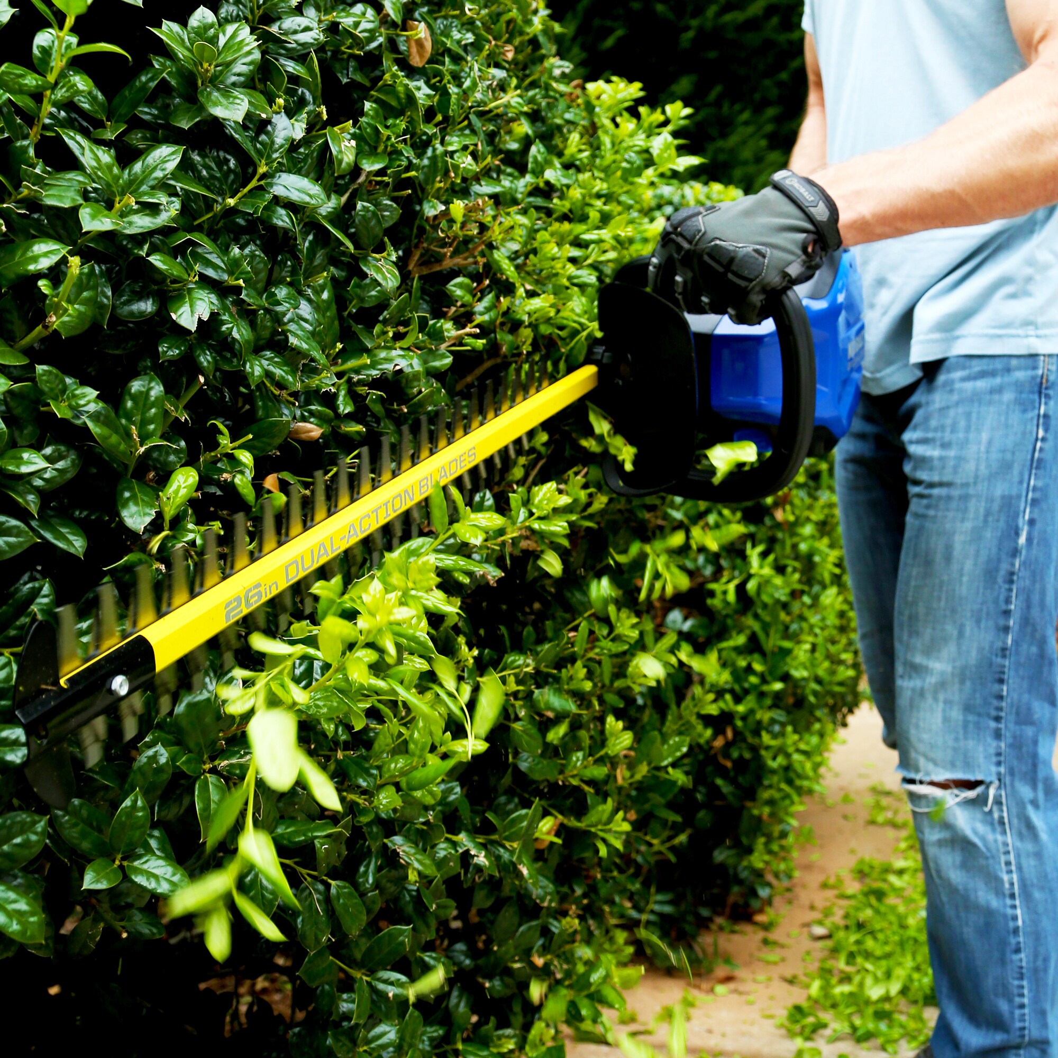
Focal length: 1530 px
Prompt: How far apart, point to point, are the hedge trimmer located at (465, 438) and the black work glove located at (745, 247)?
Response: 0.32 meters

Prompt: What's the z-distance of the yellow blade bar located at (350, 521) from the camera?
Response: 1.27 meters

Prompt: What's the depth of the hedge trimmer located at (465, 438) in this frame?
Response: 1.42 meters

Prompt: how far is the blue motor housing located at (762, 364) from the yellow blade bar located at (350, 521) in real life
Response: 0.52 meters

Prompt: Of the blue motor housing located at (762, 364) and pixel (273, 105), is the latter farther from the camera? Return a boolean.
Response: False

